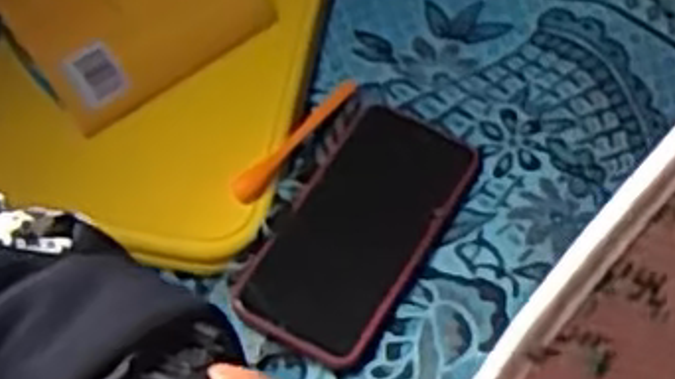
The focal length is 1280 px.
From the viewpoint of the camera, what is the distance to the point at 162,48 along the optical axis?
76.4cm

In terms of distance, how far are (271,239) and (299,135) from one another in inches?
2.79

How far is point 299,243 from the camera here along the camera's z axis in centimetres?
72.6

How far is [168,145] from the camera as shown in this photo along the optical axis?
2.432 feet

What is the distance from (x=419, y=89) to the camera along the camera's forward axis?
2.562 feet

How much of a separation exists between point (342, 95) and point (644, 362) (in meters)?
0.59

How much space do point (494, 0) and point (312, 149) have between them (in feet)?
0.52

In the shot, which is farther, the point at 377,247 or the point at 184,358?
the point at 377,247

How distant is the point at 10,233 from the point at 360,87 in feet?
1.44

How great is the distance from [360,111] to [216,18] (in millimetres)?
104

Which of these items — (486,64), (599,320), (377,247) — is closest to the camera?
(599,320)

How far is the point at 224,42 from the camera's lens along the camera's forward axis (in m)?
0.78

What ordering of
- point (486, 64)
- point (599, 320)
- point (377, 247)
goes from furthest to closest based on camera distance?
1. point (486, 64)
2. point (377, 247)
3. point (599, 320)

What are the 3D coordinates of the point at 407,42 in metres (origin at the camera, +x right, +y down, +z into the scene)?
(0.044, -0.093, 0.814)

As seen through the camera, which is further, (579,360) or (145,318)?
(145,318)

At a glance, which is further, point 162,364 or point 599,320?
point 162,364

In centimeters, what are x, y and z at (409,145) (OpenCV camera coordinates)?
(4.3, -2.6, 76.6)

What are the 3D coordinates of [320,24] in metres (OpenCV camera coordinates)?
(-0.011, -0.105, 0.825)

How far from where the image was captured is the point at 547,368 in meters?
0.20

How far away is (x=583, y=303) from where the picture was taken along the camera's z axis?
0.20 metres

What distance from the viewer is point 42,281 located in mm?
356

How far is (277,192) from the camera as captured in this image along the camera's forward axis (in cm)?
73.3

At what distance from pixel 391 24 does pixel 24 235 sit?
481 mm
